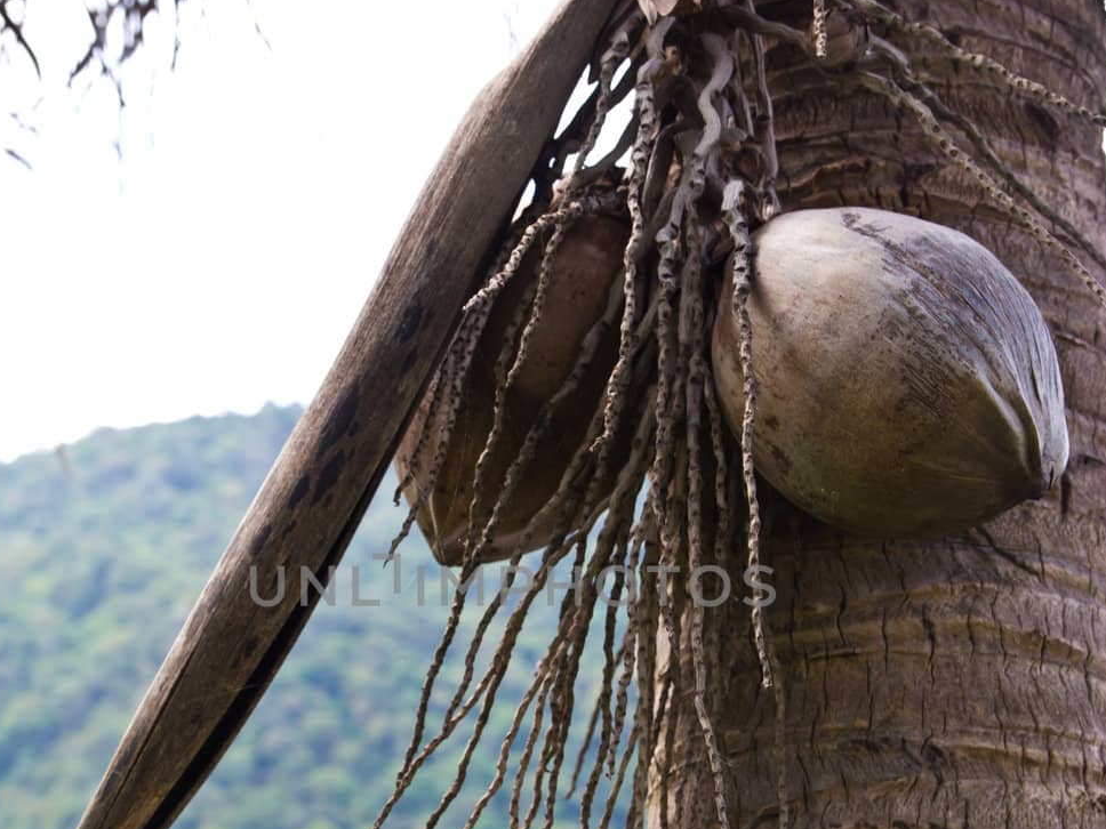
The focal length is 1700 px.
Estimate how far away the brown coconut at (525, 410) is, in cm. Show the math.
Edges: (597, 207), (485, 562)
Physical size ~ 29.4 cm
Size in pixels = sqrt((597 - 485)**2 + (562 - 207)**2) = 372 px
Distance from the camera = focal length * physical size / size in pixels = 1700 * 29.4 / 372 = 134.4 cm
